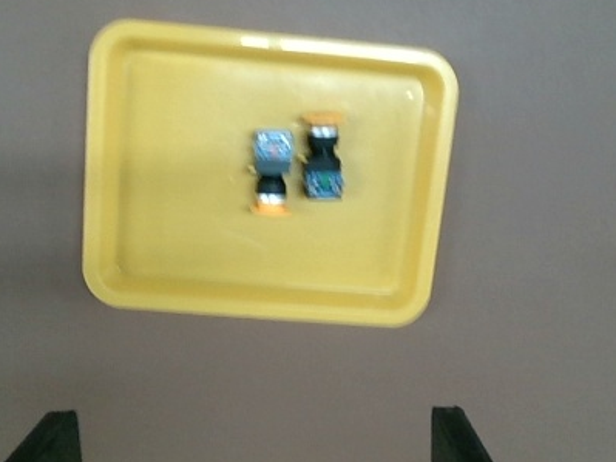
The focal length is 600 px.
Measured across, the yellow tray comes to 33.5cm.
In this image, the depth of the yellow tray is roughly 59.2cm.
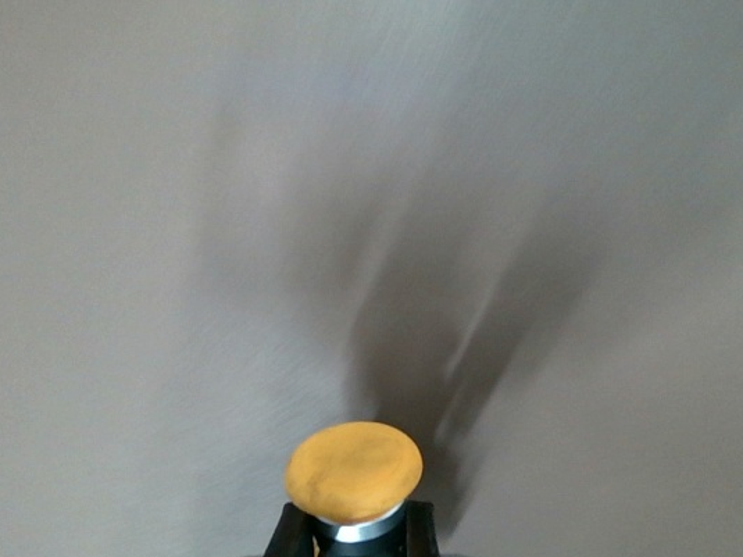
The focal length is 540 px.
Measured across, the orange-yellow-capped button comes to 3.7cm.
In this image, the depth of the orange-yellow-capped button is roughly 14.7cm.
